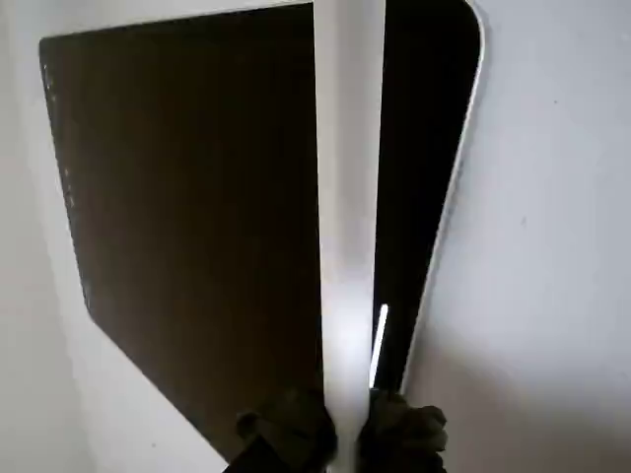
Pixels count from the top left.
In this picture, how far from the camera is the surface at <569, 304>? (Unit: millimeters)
It's 77 mm away.
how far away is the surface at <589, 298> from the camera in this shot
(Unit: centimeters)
It's roughly 7.4 cm from the lens.
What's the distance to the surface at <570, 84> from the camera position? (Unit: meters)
Estimated at 0.066 m.
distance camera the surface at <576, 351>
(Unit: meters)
Depth: 0.078 m.
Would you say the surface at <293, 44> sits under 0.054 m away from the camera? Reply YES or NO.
NO.
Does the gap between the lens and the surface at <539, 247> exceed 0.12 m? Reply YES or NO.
NO.
